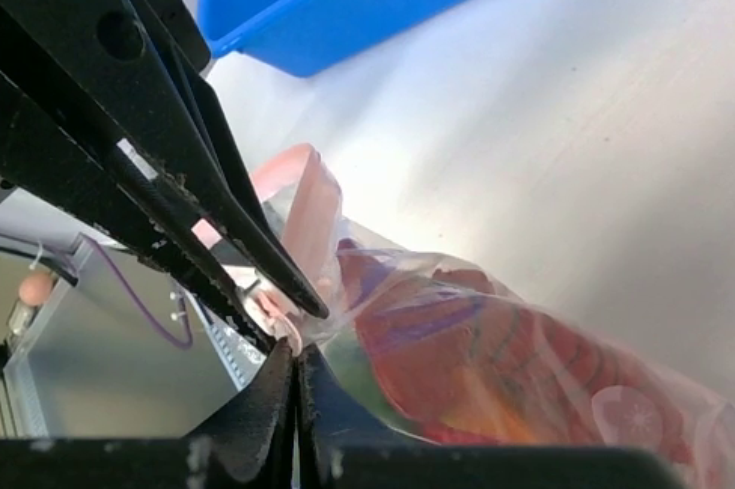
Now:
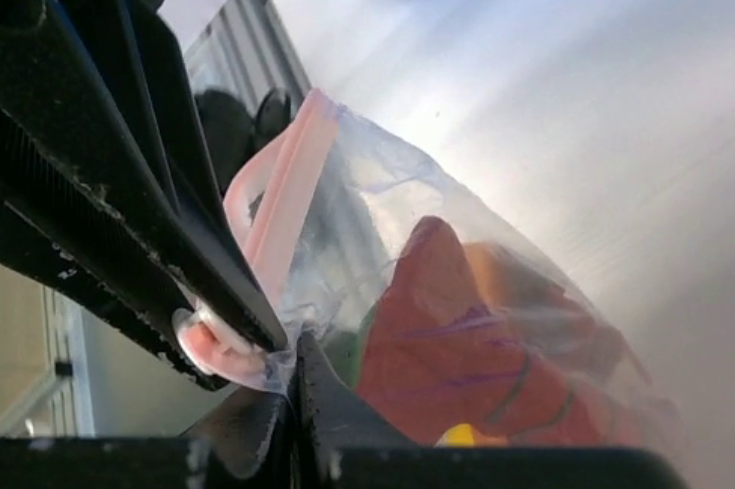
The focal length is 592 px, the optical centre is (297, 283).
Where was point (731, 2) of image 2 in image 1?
[556, 41]
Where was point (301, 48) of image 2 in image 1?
hidden
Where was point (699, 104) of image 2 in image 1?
[555, 113]
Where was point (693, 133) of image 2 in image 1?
[557, 134]
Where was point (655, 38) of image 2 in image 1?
[511, 74]
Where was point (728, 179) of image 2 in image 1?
[590, 161]
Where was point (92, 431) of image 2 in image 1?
out of view
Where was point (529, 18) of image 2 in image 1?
[414, 79]
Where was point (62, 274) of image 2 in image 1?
moved
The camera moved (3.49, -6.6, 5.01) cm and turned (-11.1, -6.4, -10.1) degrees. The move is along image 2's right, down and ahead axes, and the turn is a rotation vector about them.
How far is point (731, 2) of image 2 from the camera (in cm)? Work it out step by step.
In image 1: (556, 41)
Lens distortion: small
Without the rotation = (556, 41) rotated by (11.1, 6.4, 10.1) degrees = (729, -61)
Parallax in y = -61 - 2 = -63 px
Pixels from centre = -61 - 283 = -344 px
Depth = (focal length × move down - pixels from centre × move ahead) / parallax = (592 × (-6.6) - (-344) × 5.01) / (-63) = (-3907.2 - (-1723.44)) / (-63) = -2183.76 / (-63) = 34.7 cm
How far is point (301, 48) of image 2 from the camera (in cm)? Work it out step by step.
In image 1: hidden, so can't triangulate
Depth by eye ≈ 63.6 cm
